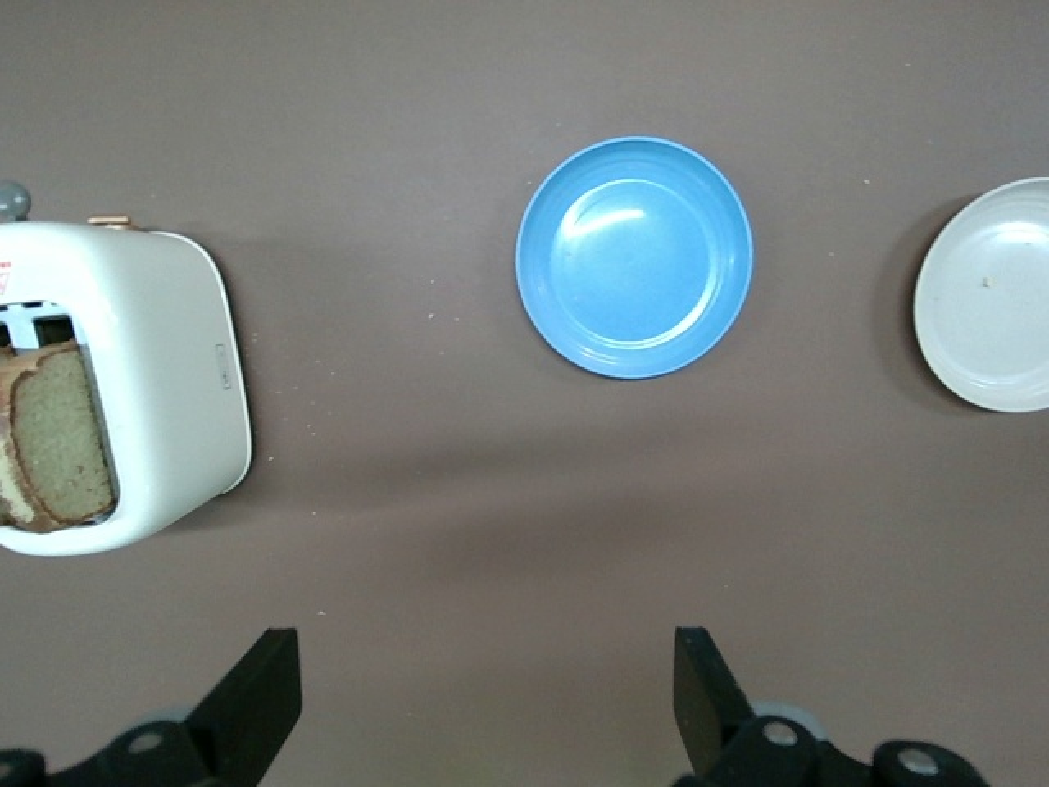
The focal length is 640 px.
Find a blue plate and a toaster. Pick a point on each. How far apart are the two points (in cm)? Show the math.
Blue plate: at (635, 246), depth ≈ 54.6 cm
Toaster: at (110, 286), depth ≈ 40.4 cm
Difference across the image ≈ 36.4 cm
Depth difference = 54.6 − 40.4 = 14.2 cm
Total distance = √(difference across the image² + depth difference²) = √(36.4² + 14.2²) = 39.1 cm
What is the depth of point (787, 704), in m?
0.62
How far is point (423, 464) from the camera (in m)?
0.58
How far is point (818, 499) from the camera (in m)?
0.59
